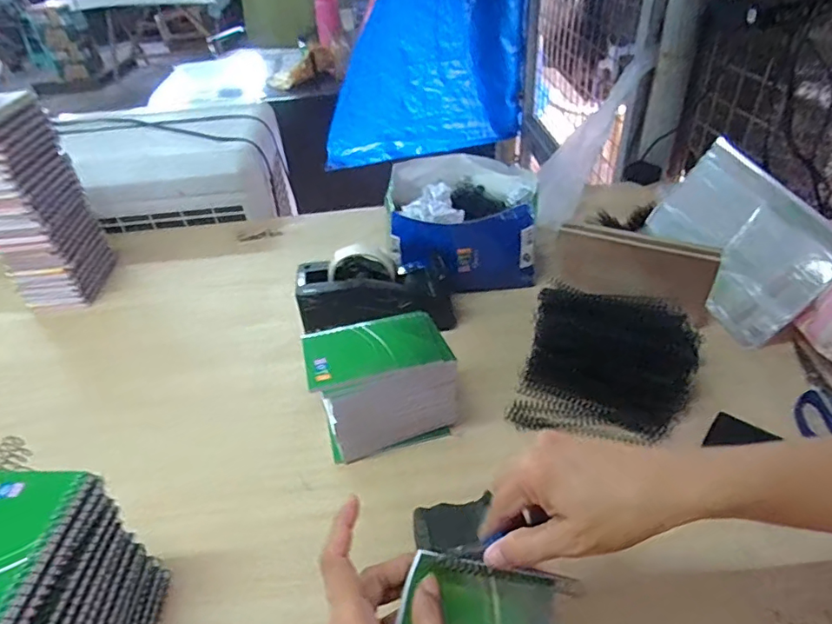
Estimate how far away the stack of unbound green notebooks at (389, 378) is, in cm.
55.3
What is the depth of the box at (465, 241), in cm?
79.4
